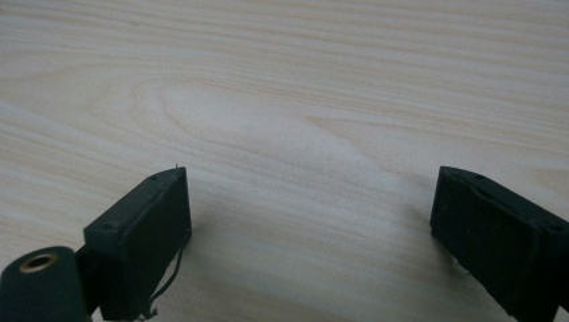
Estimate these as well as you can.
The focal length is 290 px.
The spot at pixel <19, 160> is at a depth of twelve centimetres.
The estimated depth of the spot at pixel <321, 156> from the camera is twelve centimetres.
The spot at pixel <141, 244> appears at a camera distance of six centimetres.
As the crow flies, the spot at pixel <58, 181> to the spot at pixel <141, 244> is eight centimetres.
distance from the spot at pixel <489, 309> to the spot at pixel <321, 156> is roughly seven centimetres
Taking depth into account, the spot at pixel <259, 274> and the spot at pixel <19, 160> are eleven centimetres apart.
